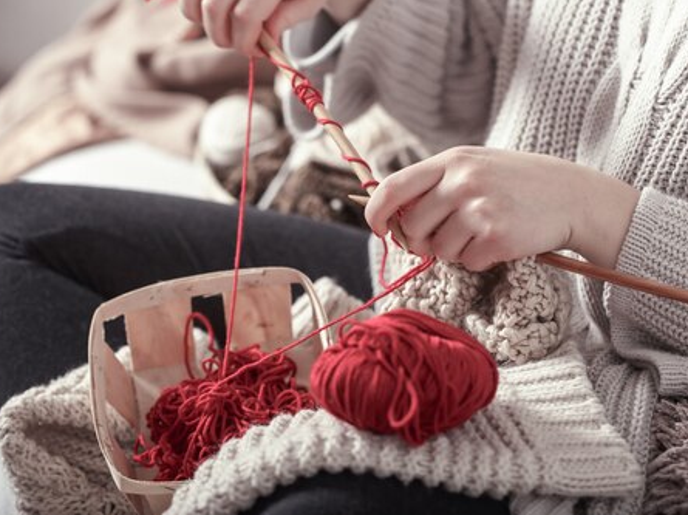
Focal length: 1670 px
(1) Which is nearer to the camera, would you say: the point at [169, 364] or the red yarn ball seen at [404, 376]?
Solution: Pretty sure it's the red yarn ball seen at [404, 376].
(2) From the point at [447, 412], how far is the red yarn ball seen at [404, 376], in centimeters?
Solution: Somewhere around 3.1 centimeters.
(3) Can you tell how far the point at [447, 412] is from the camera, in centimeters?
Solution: 90.7 centimeters, roughly.
